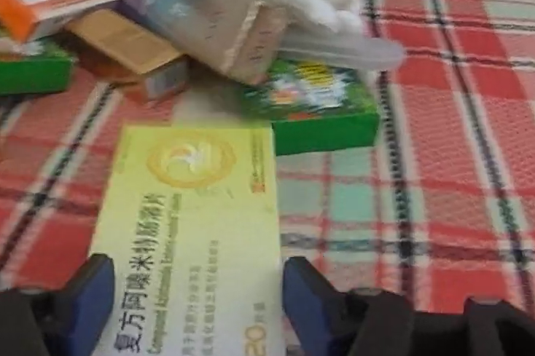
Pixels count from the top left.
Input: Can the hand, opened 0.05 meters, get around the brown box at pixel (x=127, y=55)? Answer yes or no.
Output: Yes
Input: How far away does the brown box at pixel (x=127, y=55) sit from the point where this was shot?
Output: The camera's distance to the brown box at pixel (x=127, y=55) comes out to 0.286 meters.
